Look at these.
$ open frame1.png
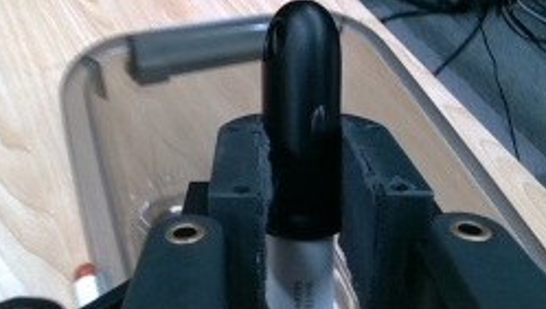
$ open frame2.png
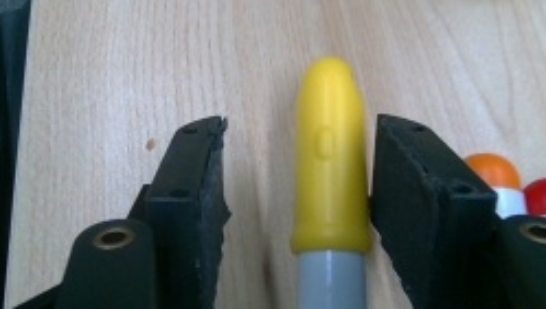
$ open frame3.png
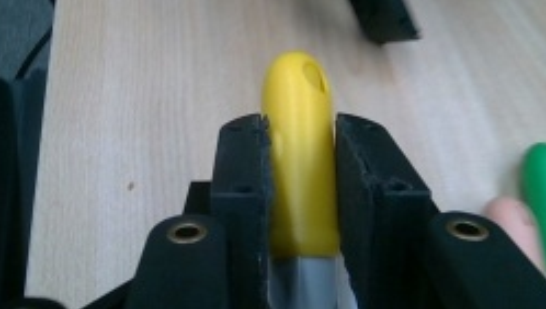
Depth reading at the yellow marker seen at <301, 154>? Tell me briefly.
Close to 4.0 inches.
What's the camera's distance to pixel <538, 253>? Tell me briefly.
Roughly 6.1 inches from the viewpoint.
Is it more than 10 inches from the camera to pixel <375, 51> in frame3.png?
no
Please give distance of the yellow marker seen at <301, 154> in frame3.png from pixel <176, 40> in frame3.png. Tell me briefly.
About 4.7 inches apart.
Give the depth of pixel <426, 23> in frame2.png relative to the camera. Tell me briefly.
The depth is 5.3 inches.
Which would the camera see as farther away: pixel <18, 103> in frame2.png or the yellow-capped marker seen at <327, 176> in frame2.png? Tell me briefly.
Probably pixel <18, 103> in frame2.png.
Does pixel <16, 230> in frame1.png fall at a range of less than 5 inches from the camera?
no
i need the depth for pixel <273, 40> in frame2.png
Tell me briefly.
Its depth is about 5.2 inches.
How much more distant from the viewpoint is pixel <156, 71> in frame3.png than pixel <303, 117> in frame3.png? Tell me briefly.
Pixel <156, 71> in frame3.png is farther by 3.3 inches.
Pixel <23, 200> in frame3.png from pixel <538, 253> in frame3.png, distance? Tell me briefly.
Just about 8.2 inches.
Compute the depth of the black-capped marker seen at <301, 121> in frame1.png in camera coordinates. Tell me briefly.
That's 3.8 inches.
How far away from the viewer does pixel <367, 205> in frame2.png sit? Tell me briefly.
Roughly 3.6 inches from the viewpoint.
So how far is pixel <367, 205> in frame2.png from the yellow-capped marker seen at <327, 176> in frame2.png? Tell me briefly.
It's about 0.4 inches.
